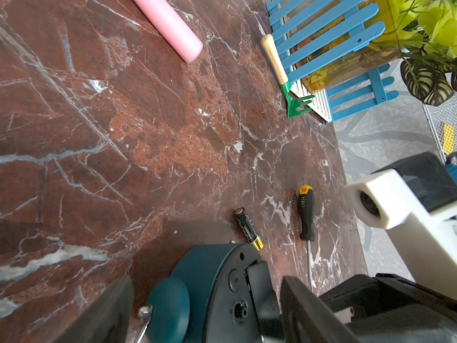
The remaining forward travel before the fingers are even with the screwdriver seen at [307, 192] is two hundred thirty-six millimetres.
The lateral offset of the screwdriver seen at [307, 192] from the gripper fingertips is one hundred seventy-one millimetres right.
